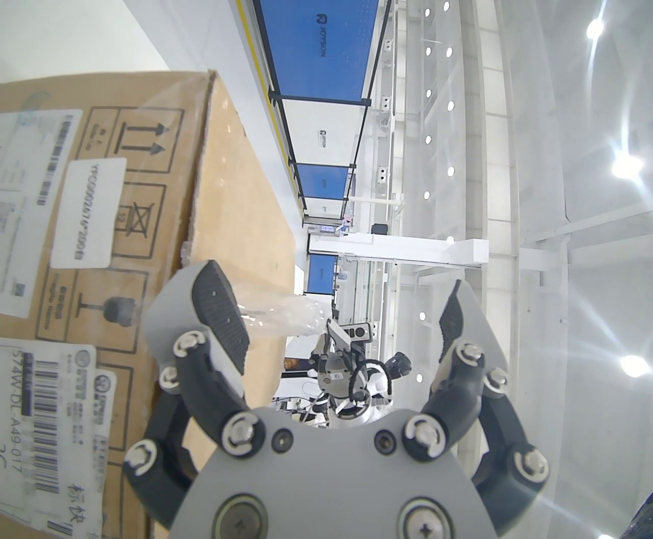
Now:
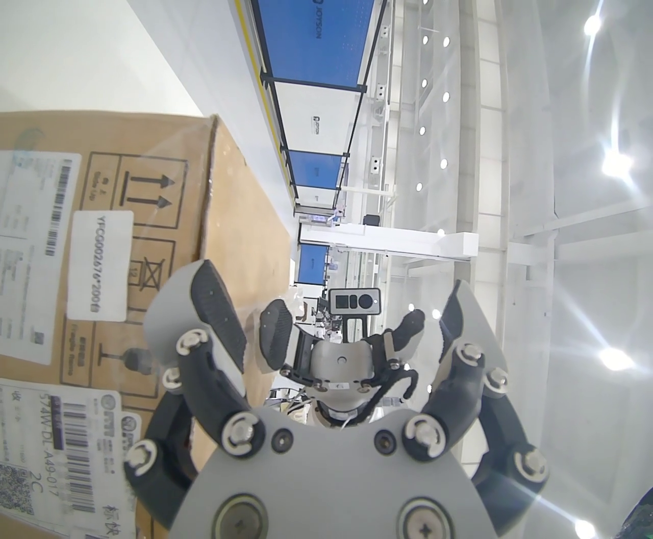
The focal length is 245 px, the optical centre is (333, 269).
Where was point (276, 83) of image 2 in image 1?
[284, 101]
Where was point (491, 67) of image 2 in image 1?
[494, 75]
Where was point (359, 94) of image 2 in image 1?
[364, 107]
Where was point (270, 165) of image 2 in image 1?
[279, 177]
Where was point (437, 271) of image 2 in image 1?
[448, 279]
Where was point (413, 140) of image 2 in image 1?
[419, 149]
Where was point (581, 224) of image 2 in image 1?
[593, 227]
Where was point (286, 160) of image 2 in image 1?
[294, 172]
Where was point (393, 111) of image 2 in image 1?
[398, 121]
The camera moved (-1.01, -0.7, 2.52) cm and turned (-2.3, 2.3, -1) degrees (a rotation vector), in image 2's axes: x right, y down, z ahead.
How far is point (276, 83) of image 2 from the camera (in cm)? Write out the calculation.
Same point in image 1: (284, 101)
Lens distortion: small
With the camera's turn undone = (284, 101) rotated by (2.3, -2.3, 1) degrees = (275, 84)
Disparity in x = 275 - 276 = -1 px, too small to triangulate
Depth by eye: about 260.9 cm
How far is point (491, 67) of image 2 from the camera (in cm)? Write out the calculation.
Same point in image 1: (494, 75)
Lens distortion: too large to triangulate
Depth by eye: about 469.1 cm
